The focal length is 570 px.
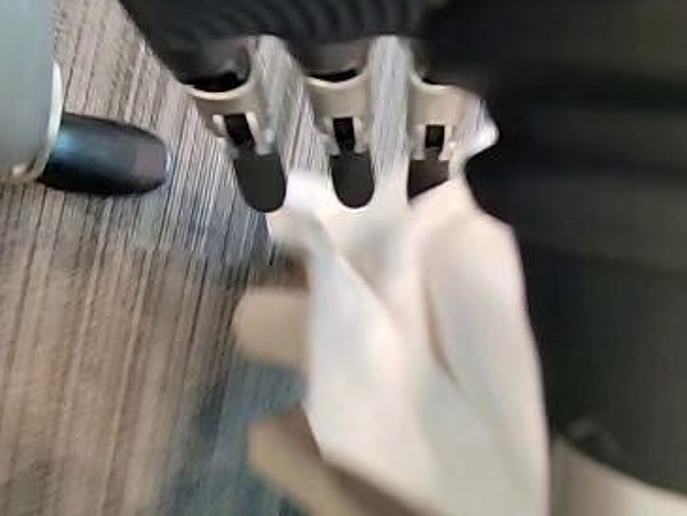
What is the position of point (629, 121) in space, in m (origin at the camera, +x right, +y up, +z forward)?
(0.027, 0.013, 0.051)

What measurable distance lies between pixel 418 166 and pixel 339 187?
30mm

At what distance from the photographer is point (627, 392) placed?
0.059 metres

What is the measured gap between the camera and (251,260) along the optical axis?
1.737 feet

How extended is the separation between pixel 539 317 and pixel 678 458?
2.0cm

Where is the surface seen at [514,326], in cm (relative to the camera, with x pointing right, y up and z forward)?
(4.1, -1.6, 13.4)

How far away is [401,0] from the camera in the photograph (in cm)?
7.0

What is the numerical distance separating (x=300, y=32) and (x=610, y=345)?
6.0 centimetres

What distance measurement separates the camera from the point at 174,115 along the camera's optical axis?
0.501 metres

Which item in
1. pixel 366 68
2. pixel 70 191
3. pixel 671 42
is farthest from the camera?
pixel 70 191

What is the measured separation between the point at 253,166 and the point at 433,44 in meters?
0.097

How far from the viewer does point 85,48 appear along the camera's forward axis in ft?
1.558

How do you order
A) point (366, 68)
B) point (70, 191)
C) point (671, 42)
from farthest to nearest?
point (70, 191) → point (366, 68) → point (671, 42)

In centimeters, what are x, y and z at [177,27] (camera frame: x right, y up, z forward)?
(-2.5, 3.5, 8.8)

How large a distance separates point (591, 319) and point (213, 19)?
66 mm

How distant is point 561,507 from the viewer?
6.8 centimetres

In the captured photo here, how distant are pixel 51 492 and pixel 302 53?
0.530 meters

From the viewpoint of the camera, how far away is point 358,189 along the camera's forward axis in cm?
16.9

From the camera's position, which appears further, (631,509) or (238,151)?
(238,151)

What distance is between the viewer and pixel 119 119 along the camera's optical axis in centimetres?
48.9

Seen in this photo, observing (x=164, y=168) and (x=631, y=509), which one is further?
(x=164, y=168)

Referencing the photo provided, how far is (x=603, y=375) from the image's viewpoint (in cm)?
6.0

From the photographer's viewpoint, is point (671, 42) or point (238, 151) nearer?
point (671, 42)
